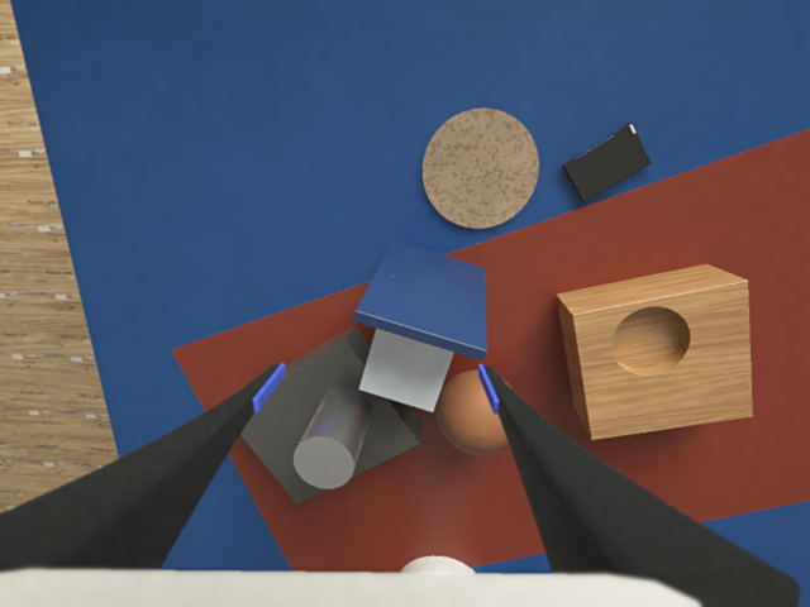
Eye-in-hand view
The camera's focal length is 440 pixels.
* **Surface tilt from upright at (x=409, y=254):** 10 degrees
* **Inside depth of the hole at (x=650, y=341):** 0.012 metres
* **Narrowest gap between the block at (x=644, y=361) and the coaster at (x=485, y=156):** 0.073 metres
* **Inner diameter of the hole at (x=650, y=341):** 0.052 metres
